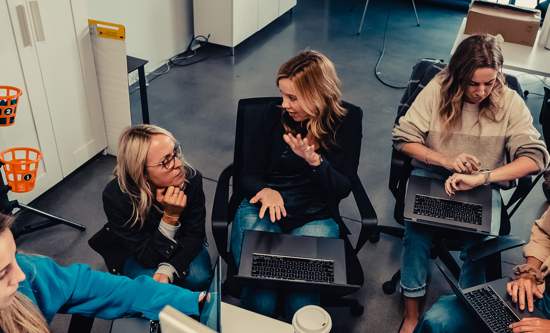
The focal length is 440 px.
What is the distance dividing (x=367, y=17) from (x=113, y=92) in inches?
163

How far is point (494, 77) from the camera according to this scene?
1.86 metres

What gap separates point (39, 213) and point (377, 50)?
12.8 ft

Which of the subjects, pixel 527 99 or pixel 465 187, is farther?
pixel 527 99

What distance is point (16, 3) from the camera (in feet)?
7.13

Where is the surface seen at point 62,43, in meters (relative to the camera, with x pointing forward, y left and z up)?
(2.48, 1.21, 0.70)

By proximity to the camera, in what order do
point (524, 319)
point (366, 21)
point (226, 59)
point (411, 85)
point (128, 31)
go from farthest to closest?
point (366, 21), point (226, 59), point (128, 31), point (411, 85), point (524, 319)

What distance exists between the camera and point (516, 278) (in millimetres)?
1718

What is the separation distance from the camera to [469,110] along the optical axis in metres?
2.02

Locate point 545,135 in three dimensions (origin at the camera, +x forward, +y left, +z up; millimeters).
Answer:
(2610, -1619, 188)

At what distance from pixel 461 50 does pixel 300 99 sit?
29.7 inches

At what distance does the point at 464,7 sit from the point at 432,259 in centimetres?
520

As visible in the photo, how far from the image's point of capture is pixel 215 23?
14.8ft

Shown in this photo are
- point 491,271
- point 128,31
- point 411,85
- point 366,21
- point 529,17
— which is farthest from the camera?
point 366,21

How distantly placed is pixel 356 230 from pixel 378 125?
4.19 ft

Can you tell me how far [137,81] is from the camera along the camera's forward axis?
4.09m

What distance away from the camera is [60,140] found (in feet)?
8.70

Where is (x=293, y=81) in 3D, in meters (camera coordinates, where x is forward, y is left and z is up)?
(1.80, -0.08, 0.35)

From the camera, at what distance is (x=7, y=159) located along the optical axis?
233 cm

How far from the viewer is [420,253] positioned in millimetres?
1981

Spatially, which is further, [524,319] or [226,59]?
[226,59]

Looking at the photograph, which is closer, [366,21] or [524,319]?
[524,319]

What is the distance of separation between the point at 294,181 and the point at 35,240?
59.8 inches
